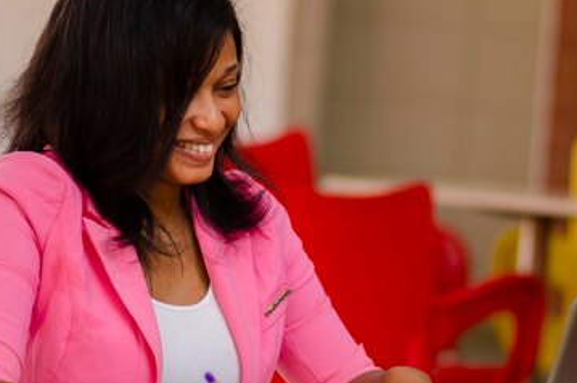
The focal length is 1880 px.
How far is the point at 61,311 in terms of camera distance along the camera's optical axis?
2.18 metres

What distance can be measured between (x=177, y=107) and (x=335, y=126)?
632cm

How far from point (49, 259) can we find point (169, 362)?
20 cm

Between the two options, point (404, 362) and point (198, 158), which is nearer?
point (198, 158)

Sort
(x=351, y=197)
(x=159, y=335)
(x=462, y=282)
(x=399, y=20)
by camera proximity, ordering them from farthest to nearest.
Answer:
1. (x=399, y=20)
2. (x=462, y=282)
3. (x=351, y=197)
4. (x=159, y=335)

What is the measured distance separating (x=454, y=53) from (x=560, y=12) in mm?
636

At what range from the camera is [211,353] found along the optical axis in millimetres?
2295

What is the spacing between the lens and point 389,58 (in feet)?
28.0

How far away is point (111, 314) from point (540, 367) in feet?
13.5

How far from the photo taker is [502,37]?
28.0 ft

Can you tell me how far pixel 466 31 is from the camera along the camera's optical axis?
8.55 meters

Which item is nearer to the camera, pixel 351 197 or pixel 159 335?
pixel 159 335

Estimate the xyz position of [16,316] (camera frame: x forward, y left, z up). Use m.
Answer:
(2.09, 0.30, -0.14)

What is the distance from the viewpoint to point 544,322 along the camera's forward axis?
192 inches

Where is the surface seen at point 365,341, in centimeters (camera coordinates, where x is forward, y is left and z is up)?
(422, -17, -34)

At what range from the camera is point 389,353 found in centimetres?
423

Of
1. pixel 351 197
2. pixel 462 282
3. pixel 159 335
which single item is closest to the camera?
pixel 159 335

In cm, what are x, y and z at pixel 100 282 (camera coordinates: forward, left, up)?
(222, 22, -11)

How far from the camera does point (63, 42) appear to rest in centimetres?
230

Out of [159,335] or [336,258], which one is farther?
[336,258]

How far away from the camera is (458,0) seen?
853cm

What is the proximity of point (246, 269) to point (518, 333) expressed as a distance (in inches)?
91.5

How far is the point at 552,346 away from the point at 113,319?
126 inches
